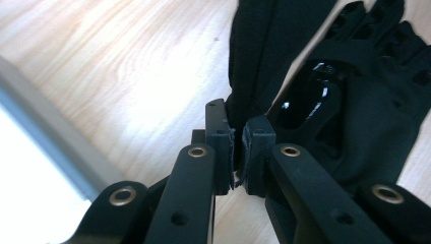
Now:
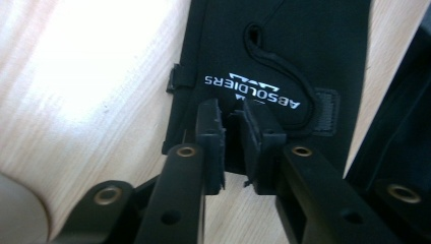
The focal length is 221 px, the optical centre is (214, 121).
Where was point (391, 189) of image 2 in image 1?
on the gripper
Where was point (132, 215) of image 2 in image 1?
on the gripper
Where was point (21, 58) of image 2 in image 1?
[176, 117]
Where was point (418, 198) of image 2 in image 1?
on the gripper
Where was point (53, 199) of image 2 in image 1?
hidden
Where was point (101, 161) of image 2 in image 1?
[223, 208]
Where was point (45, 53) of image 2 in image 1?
[193, 115]
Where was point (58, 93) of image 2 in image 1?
hidden
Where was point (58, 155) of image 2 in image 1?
hidden
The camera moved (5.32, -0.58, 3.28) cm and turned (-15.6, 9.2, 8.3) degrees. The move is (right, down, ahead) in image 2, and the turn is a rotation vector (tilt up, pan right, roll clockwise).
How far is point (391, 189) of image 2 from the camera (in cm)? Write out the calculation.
Same point in image 1: it moves with the camera, so can't triangulate
Estimated depth ≈ 6.1 cm
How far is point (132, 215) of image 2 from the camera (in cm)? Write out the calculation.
Same point in image 1: it moves with the camera, so can't triangulate
Estimated depth ≈ 6.1 cm
